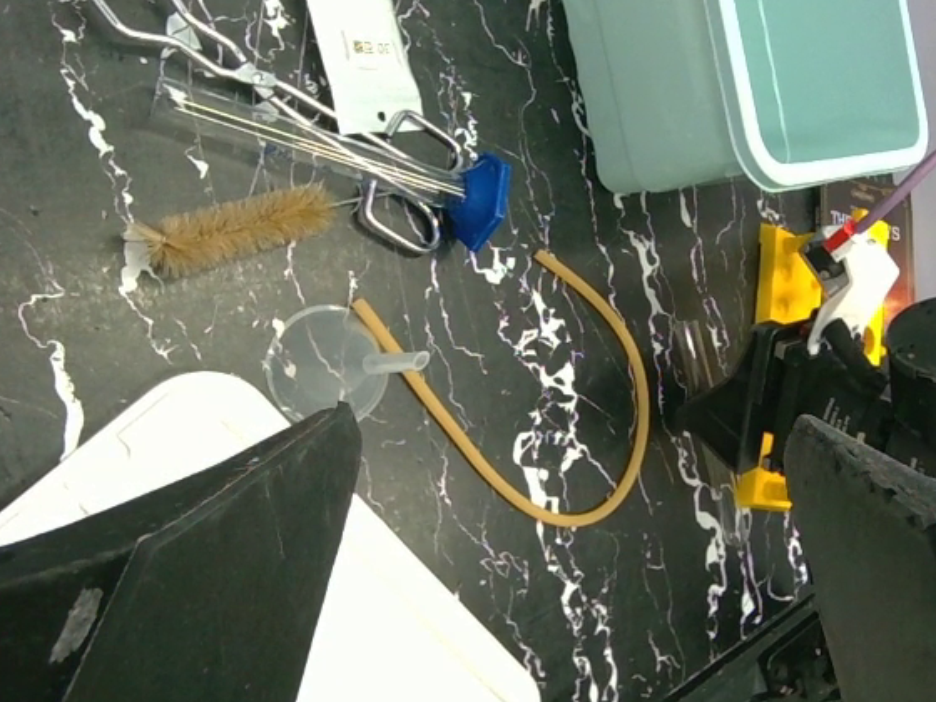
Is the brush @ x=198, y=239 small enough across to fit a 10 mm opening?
no
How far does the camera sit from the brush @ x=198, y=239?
31.1 cm
